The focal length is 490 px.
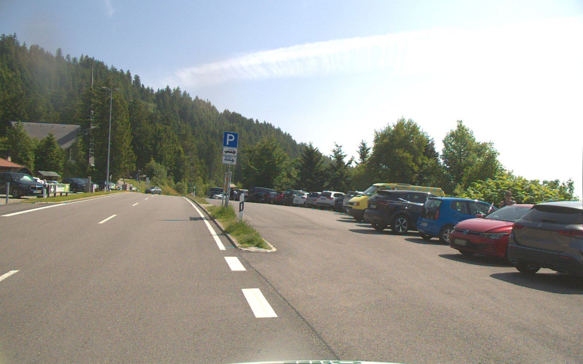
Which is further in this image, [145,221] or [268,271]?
[145,221]

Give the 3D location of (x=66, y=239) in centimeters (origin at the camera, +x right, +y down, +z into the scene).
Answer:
(-547, 138, 1166)

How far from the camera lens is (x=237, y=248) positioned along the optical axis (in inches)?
438

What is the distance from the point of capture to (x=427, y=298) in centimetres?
710

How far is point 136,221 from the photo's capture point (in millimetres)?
17224

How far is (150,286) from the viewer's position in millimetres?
7007

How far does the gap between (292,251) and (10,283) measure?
6.01m

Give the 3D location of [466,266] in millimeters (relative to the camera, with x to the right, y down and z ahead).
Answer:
(3723, 1818, 10709)

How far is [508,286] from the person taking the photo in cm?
848

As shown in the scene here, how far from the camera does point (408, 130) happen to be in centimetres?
4629

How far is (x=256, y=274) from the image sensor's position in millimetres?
8095

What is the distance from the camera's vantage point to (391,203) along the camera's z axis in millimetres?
18065

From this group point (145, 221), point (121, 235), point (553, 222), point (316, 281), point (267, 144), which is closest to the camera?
point (316, 281)

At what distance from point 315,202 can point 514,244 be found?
37.2 metres

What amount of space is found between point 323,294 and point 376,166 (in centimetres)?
4040

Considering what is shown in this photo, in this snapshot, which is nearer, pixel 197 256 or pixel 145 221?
pixel 197 256

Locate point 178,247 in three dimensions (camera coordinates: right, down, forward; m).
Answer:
(-2.64, 1.46, 10.93)

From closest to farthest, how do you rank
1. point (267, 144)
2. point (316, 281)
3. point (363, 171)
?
point (316, 281) < point (363, 171) < point (267, 144)

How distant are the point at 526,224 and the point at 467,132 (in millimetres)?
36931

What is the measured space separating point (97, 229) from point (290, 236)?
18.4ft

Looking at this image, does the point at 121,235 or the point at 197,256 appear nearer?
the point at 197,256

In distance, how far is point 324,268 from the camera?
9.17m

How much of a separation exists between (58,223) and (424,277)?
1172 centimetres
